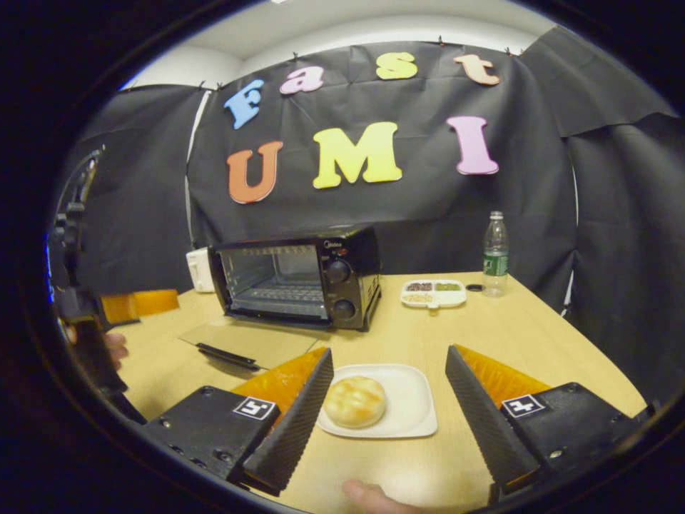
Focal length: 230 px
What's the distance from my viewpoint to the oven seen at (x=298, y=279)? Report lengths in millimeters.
668
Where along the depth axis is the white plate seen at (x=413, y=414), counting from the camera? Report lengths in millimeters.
189
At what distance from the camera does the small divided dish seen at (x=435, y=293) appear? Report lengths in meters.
0.506
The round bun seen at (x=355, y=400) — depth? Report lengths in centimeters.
19.2
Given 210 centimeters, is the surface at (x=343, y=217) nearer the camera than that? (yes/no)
yes
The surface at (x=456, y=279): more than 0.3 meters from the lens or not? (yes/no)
yes
